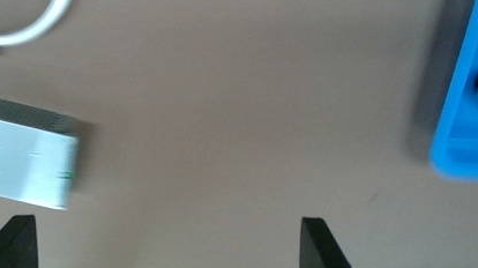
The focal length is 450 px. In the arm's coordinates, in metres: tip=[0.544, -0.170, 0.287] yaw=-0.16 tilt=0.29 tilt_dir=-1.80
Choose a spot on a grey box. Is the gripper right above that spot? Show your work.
Grey box: pixel (8, 158)
Spot straight below the gripper: (191, 22)
Gap right in the image ≈ -0.191 m
Gap up in the image ≈ -0.133 m
Image right, in the arm's axes = (cos(yaw), sin(yaw)) = (cos(-0.16), sin(-0.16)) = (0.987, -0.159)
Image up, in the arm's axes = (-sin(yaw), cos(yaw)) = (0.159, 0.987)
Move = gap right · image right + gap up · image up = -0.191 · (0.987, -0.159) + (-0.133) · (0.159, 0.987) = (-0.210, -0.101) m
Goal = tip + move = (0.544, -0.170) + (-0.210, -0.101) = (0.334, -0.271) m
Distance to move = √((-0.210)² + (-0.101)²) = 0.233 m
Lined up (within 0.02 m)? 0.233 ≥ 0.02, so no
